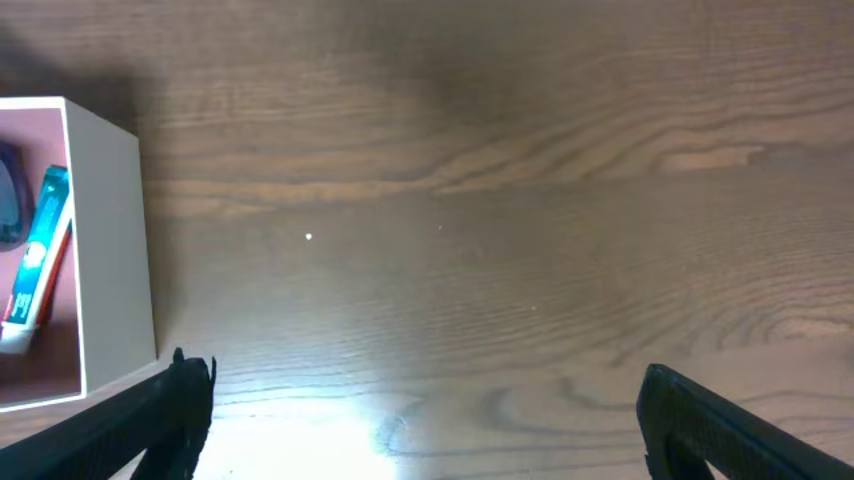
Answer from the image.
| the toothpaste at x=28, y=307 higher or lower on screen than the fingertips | higher |
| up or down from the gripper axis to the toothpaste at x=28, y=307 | down |
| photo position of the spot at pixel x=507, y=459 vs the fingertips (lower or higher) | lower |
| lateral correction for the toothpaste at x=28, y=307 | left |
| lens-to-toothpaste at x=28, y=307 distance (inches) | 13 |
